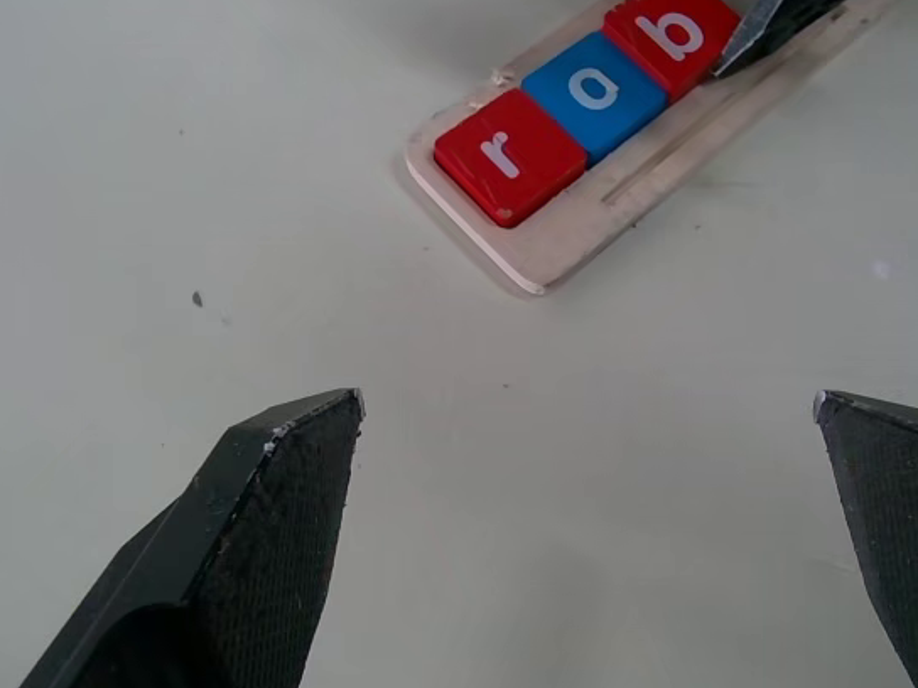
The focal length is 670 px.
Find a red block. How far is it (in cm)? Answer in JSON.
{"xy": [674, 29], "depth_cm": 18.6}
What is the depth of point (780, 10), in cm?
17.6
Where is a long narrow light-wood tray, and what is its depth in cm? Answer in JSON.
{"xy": [584, 220], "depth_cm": 17.2}
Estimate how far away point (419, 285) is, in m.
0.164
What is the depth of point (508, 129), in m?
0.174
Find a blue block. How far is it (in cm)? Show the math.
Location: (591, 88)
Edges: (561, 54), (634, 134)
Size in the image = sqrt((634 - 561)^2 + (134 - 54)^2) = 108 px
Actual size: about 3.0 cm
Depth = focal length * actual size / size in the image = 670 * 3.0 / 108 = 18.6 cm
